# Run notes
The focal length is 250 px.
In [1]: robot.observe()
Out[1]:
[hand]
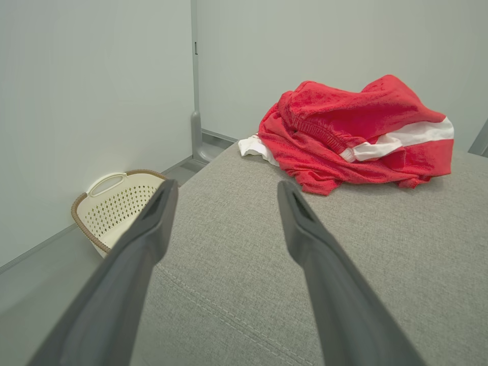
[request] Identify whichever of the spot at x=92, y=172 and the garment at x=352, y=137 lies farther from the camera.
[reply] the spot at x=92, y=172
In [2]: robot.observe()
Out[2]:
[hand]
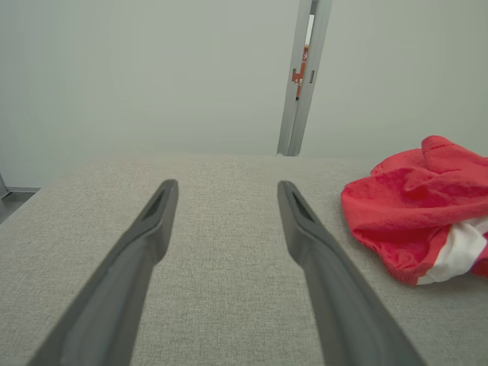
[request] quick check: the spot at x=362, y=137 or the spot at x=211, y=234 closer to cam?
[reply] the spot at x=211, y=234
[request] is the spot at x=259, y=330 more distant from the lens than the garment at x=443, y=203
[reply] no
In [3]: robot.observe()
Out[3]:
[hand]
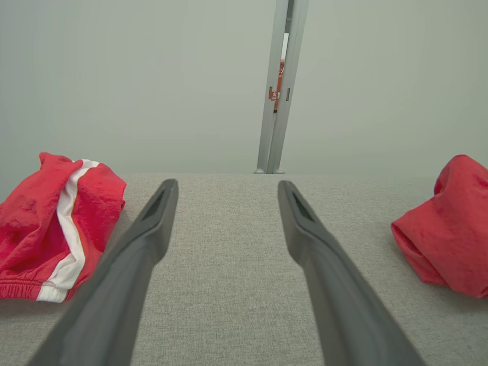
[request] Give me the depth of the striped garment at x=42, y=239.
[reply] 21.4 cm
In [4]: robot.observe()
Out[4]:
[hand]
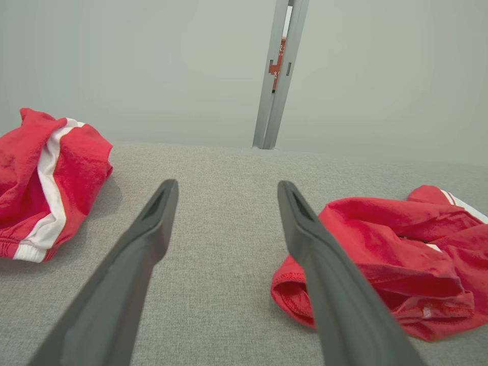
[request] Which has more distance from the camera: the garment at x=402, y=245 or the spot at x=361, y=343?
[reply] the garment at x=402, y=245
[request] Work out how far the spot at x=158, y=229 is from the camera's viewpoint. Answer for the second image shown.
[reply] 8.1 cm
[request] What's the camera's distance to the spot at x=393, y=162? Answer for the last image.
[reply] 50.4 cm
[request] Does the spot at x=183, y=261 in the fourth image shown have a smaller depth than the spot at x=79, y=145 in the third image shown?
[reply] yes
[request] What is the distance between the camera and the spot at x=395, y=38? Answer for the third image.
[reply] 69.6 cm
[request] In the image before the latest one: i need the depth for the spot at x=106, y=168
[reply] 29.4 cm
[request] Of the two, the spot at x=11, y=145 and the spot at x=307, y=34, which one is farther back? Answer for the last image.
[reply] the spot at x=307, y=34
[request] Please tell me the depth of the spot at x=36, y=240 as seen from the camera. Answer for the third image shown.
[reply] 20.8 cm
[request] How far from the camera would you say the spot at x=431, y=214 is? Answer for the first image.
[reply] 31.0 cm
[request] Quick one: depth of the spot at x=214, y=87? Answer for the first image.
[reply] 98.4 cm
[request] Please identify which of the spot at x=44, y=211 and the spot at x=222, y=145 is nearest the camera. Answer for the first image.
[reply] the spot at x=44, y=211
